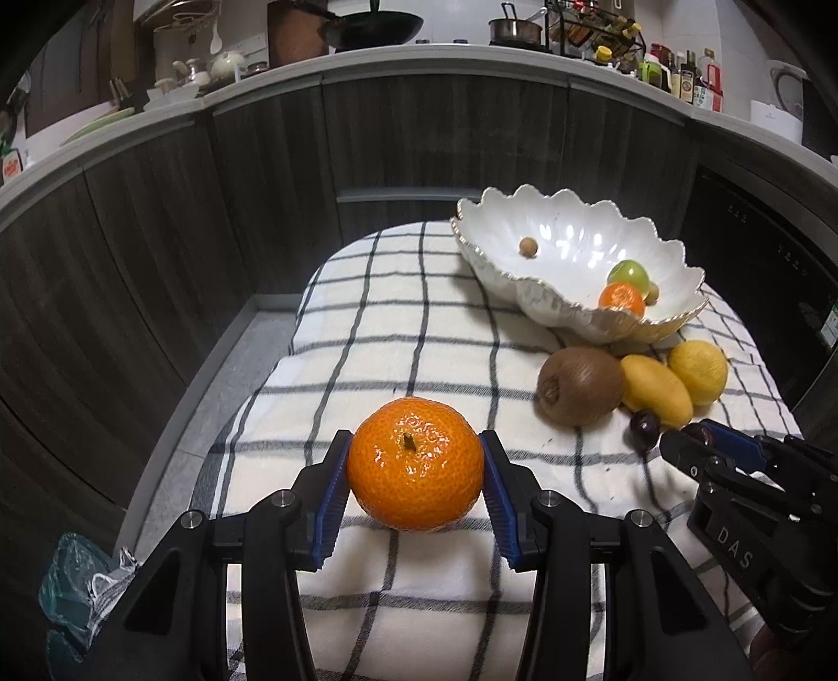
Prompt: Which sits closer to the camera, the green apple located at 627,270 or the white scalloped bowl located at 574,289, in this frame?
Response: The closer one is the green apple.

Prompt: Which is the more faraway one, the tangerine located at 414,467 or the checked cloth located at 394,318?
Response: Looks like the checked cloth.

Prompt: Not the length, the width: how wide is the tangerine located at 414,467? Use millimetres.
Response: It measures about 43 millimetres.

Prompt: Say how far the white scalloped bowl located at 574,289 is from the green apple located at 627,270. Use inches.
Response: They're about 2.6 inches apart.

